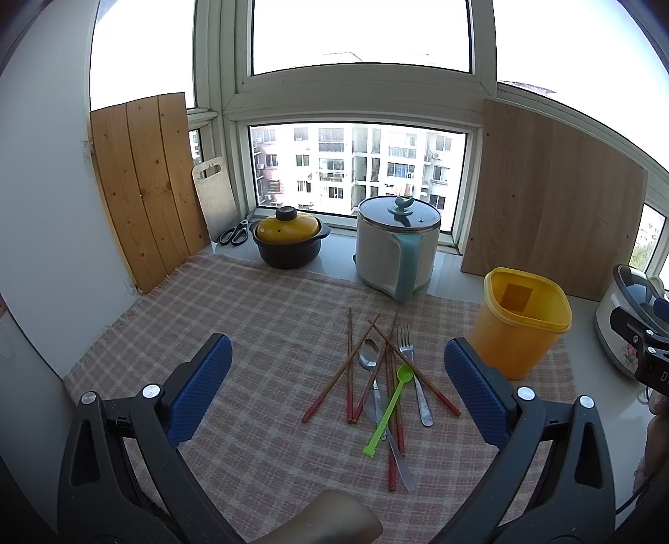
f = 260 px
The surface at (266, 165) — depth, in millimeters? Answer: 766
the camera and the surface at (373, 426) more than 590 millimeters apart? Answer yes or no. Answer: no
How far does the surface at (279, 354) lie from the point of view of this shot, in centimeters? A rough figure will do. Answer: 39
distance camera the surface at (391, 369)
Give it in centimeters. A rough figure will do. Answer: 36
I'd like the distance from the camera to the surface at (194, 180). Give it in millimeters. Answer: 589
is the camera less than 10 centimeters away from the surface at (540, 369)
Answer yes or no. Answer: no
